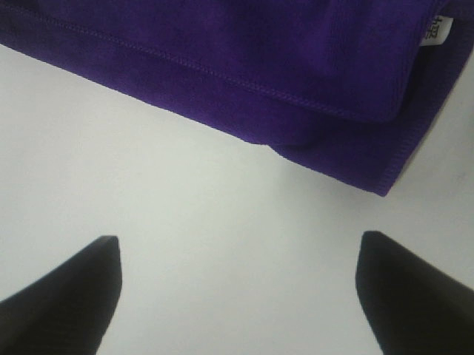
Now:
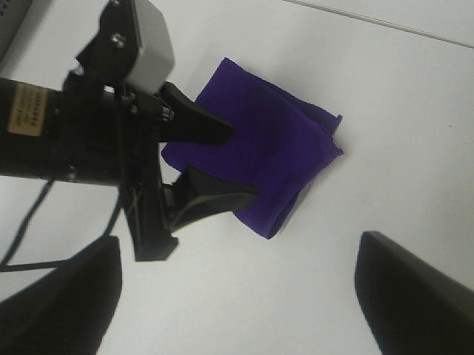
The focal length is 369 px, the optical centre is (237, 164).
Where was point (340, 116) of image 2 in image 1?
out of view
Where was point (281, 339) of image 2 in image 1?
out of view
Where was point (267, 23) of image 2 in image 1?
out of view
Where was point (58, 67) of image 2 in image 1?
out of view
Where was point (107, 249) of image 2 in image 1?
on the gripper
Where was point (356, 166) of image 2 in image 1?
[471, 98]
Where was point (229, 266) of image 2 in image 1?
[197, 267]
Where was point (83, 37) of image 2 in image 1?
out of view
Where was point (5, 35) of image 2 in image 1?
out of view
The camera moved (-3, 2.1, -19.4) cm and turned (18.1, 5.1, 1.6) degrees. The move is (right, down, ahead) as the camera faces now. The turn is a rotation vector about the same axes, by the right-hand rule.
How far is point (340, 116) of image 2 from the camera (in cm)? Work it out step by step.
Match in image 1: out of view, so can't triangulate
Estimated depth ≈ 37.8 cm
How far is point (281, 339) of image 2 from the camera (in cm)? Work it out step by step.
Match in image 1: out of view, so can't triangulate
Estimated depth ≈ 35.4 cm
